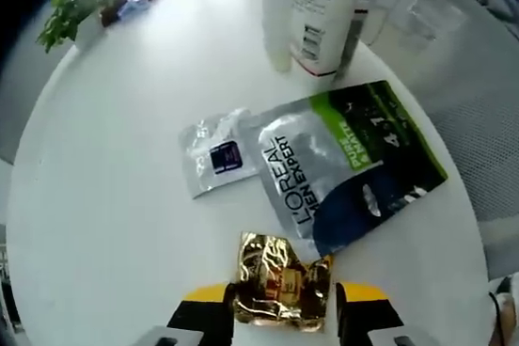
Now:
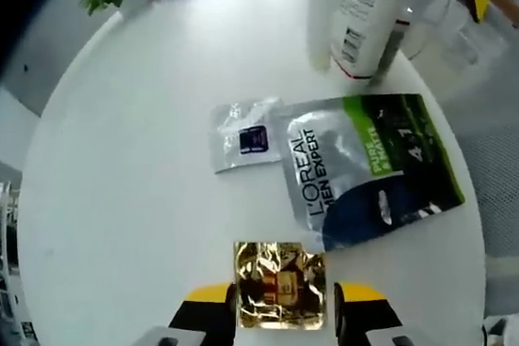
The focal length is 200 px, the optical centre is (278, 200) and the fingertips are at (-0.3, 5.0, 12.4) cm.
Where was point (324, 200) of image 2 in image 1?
[309, 206]
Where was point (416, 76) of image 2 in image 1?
[378, 62]
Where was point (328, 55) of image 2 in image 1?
[289, 57]
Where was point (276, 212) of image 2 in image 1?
[263, 228]
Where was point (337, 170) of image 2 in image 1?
[316, 173]
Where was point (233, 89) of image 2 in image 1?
[197, 107]
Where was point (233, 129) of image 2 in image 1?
[203, 150]
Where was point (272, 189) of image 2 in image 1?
[253, 204]
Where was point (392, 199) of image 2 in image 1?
[377, 191]
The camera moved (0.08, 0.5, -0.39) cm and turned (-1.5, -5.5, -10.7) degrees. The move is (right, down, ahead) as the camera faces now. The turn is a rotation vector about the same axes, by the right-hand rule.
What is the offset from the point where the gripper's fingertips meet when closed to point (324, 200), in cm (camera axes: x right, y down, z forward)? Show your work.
Same point in image 1: (309, 206)
Lens distortion: small
Corrected for the turn = (309, 206) rotated by (1.5, 5.5, 10.7) degrees = (328, 208)
Disparity in y = 208 - 200 = 8 px, too small to triangulate
Depth ≈ 13.4 cm
Right of the camera = (x - centre x) × depth / focal length = (324 - 278) × 13.4 / 200 = 3.1 cm
Down from the camera = (y - centre y) × depth / focal length = (200 - 200) × 13.4 / 200 = 0.0 cm
From the fingertips = (right, down, depth) - fingertips = (3.1, 0.0, 13.4) - (-0.3, 5.0, 12.4) = (3.4, -5.0, 1.0) cm
Between the fingers? no
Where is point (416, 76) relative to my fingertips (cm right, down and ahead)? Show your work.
Same point in image 1: (378, 62)
Lens distortion: too large to triangulate
Depth ≈ 16.0 cm
Right of the camera ≈ 16.3 cm
Down from the camera ≈ -14.6 cm
From the fingertips = (right, down, depth) - fingertips = (16.3, -14.6, 16.0) - (-0.3, 5.0, 12.4) = (16.6, -19.6, 3.6) cm
Between the fingers? no
